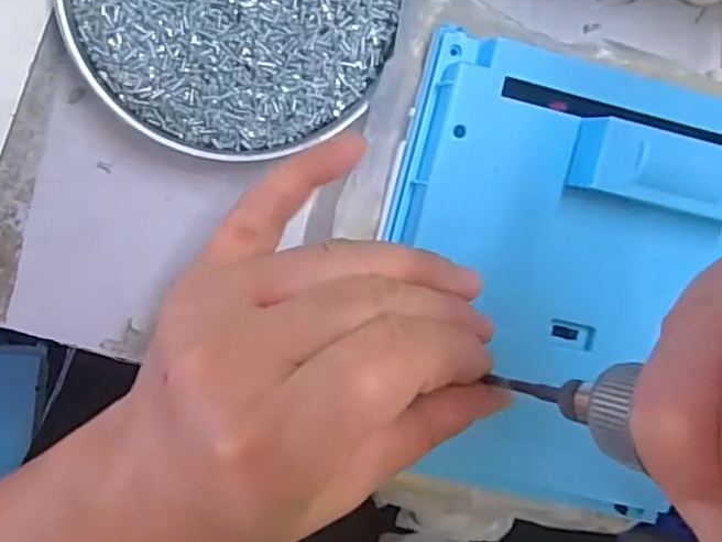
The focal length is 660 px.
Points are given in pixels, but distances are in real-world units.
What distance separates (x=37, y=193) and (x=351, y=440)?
17.6cm

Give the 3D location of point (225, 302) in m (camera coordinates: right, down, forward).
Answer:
(-0.038, 0.009, 0.180)

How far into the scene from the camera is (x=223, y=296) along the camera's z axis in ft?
0.60

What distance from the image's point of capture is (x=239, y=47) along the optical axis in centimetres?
25.0

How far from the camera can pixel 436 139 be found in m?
0.23

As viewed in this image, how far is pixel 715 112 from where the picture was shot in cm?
25.1

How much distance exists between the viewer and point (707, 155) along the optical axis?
0.774 feet

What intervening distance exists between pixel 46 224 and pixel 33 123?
0.04m

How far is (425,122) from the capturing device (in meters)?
0.24

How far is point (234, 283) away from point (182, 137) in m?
0.10

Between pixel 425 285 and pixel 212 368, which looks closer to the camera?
pixel 212 368

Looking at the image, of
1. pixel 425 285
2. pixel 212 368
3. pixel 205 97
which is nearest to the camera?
pixel 212 368

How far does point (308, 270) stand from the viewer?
19.0cm

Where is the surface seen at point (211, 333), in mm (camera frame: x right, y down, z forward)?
(-40, 16, 173)

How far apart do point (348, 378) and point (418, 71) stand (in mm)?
128

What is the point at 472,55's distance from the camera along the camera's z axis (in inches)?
9.24

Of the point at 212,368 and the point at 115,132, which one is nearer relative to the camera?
the point at 212,368

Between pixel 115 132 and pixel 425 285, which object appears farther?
pixel 115 132

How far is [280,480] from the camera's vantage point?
16.3cm

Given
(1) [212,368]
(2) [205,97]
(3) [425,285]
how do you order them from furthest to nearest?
(2) [205,97]
(3) [425,285]
(1) [212,368]

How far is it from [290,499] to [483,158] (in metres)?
0.13

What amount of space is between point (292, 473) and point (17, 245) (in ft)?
0.56

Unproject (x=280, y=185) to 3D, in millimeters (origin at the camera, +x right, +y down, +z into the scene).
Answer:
(-25, -26, 196)
